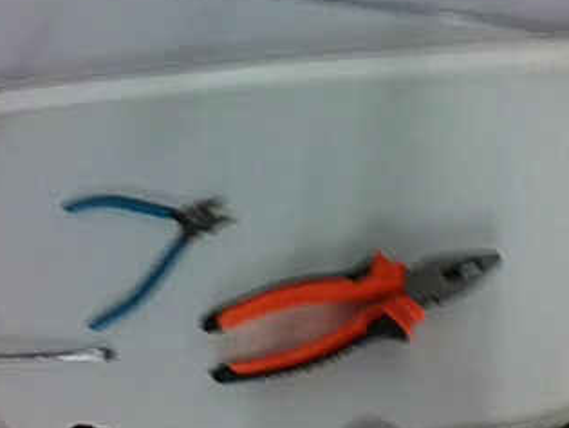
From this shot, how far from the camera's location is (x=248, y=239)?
0.433m

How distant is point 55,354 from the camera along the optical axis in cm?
39.8

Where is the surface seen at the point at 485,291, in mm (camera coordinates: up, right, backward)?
(-53, 132, -398)

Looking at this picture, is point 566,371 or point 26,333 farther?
point 26,333

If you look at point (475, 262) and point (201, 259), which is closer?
point (475, 262)

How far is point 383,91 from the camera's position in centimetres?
48.9

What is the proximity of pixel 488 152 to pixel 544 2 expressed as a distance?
183 millimetres

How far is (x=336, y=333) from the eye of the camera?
14.66 inches

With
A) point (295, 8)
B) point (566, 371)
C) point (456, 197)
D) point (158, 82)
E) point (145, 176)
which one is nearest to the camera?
point (566, 371)

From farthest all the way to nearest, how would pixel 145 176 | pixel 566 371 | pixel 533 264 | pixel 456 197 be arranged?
pixel 145 176, pixel 456 197, pixel 533 264, pixel 566 371

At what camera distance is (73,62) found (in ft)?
1.760

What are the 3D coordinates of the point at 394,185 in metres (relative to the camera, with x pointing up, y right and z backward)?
(0.021, 0.080, -0.445)

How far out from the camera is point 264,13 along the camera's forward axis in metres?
0.548

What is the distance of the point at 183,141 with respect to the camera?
0.480m

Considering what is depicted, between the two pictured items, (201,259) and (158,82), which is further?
(158,82)

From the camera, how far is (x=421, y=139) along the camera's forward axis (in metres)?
0.462

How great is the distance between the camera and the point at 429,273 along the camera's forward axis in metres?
0.388

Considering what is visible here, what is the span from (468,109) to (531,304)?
16.8 cm

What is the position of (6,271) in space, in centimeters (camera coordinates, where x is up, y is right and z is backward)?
(-4.6, -20.8, -43.5)

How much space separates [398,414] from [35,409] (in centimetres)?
23.5

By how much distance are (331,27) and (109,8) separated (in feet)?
0.727

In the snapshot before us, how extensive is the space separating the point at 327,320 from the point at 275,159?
13.4cm

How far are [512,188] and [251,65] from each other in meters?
0.229
